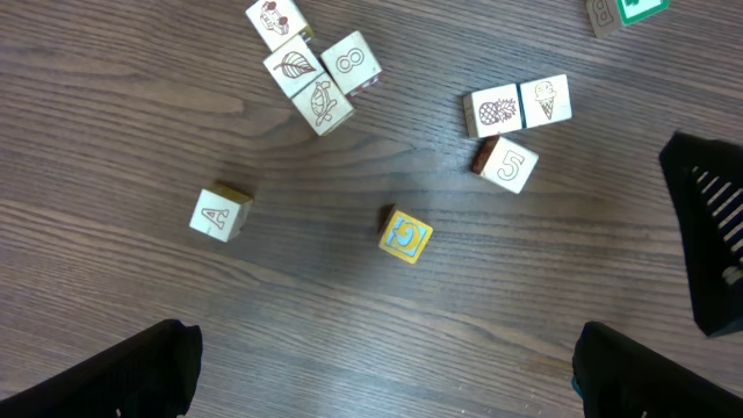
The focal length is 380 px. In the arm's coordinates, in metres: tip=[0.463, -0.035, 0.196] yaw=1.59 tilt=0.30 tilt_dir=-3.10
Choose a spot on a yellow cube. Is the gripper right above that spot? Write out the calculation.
Yellow cube: pixel (406, 233)
Where the gripper would land: (374, 214)
Error right in the picture ~ 0.024 m
Error up in the picture ~ -0.008 m
Picture right, in the arm's axes = (cos(yaw), sin(yaw)) = (cos(1.59), sin(1.59)) = (-0.019, 1.000)
Picture up, in the arm's axes = (-sin(yaw), cos(yaw)) = (-1.000, -0.019)
Move = error right * picture right + error up * picture up = 0.024 * (-0.019, 1.000) + (-0.008) * (-1.000, -0.019) = (0.008, 0.024) m
Goal = tip + move = (0.463, -0.035) + (0.008, 0.024) = (0.471, -0.011) m
Length of the move = sqrt(0.008**2 + 0.024**2) = 0.025 m
Lined up (within 0.02 m)? 0.025 >= 0.02, so no
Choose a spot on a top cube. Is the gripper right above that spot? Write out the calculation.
Top cube: pixel (280, 33)
Where the gripper would land: (374, 214)
Error right in the picture ~ -0.061 m
Error up in the picture ~ 0.124 m
Picture right, in the arm's axes = (cos(yaw), sin(yaw)) = (cos(1.59), sin(1.59)) = (-0.019, 1.000)
Picture up, in the arm's axes = (-sin(yaw), cos(yaw)) = (-1.000, -0.019)
Move = error right * picture right + error up * picture up = -0.061 * (-0.019, 1.000) + 0.124 * (-1.000, -0.019) = (-0.123, -0.063) m
Goal = tip + move = (0.463, -0.035) + (-0.123, -0.063) = (0.340, -0.098) m
Length of the move = sqrt((-0.123)**2 + (-0.063)**2) = 0.138 m
Lined up (within 0.02 m)? 0.138 >= 0.02, so no
